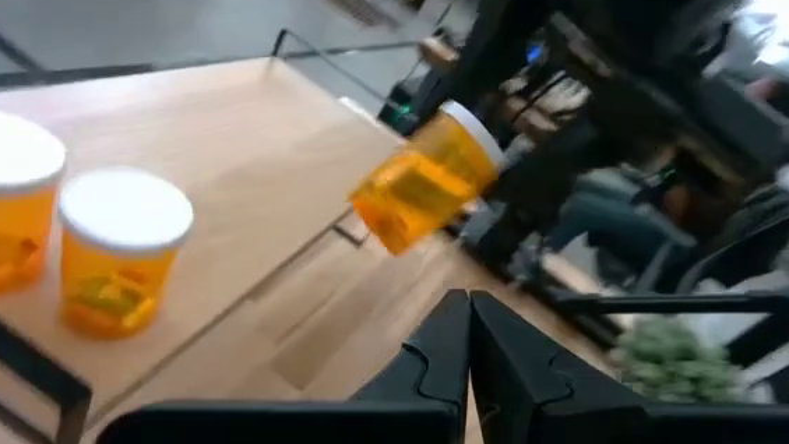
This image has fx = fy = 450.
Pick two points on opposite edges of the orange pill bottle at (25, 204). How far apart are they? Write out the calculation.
True span ≈ 7.2 cm
Endpoints: (25, 120), (25, 285)
Span in pixels = 285 − 120 = 165 px
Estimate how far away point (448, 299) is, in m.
0.097
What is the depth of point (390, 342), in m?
0.498
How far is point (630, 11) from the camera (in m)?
0.171
